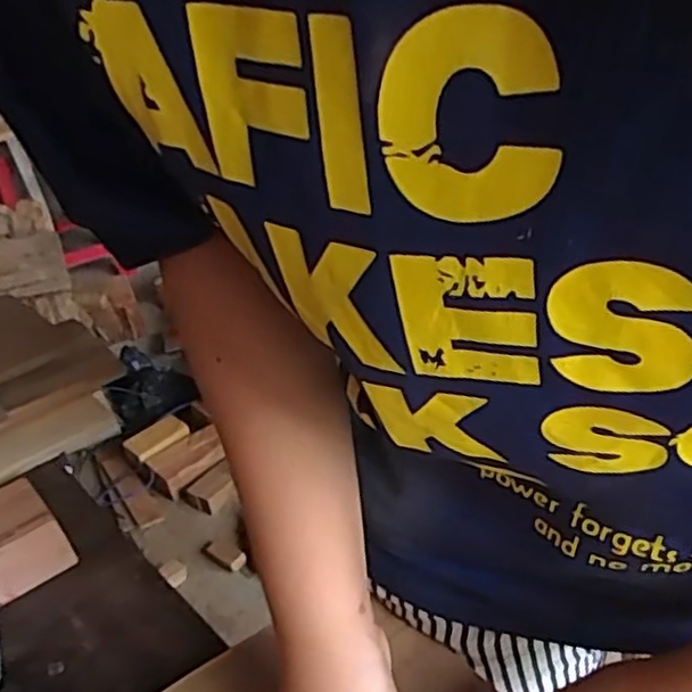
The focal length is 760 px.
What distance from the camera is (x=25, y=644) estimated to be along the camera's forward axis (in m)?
0.469

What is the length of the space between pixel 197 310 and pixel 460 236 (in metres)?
0.197

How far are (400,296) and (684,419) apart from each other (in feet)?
0.270

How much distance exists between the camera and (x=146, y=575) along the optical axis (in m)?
0.514

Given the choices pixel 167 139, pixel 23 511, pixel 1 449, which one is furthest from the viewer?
pixel 1 449

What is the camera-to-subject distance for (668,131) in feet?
0.481

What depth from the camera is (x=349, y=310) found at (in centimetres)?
20.5

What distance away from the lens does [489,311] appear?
0.186 metres

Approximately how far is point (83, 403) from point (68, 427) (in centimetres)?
2.5

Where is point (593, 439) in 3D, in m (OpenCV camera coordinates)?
(0.072, 0.028, 0.215)

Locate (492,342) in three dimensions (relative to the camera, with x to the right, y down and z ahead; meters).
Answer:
(0.038, 0.000, 0.193)

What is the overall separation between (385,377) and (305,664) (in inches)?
5.97

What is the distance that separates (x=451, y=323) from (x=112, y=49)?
10.7 cm

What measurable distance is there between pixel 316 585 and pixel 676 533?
0.146m

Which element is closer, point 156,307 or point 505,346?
point 505,346

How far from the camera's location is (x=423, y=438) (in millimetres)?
246

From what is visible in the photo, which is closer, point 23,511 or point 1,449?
point 23,511

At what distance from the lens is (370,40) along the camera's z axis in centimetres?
16.1

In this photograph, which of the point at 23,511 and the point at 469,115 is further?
the point at 23,511

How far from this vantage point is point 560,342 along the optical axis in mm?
186

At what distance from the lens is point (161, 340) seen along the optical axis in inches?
91.42

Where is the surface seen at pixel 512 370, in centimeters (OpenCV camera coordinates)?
(4.4, 0.7, 19.8)

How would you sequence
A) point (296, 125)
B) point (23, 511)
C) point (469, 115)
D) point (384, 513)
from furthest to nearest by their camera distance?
point (23, 511), point (384, 513), point (296, 125), point (469, 115)
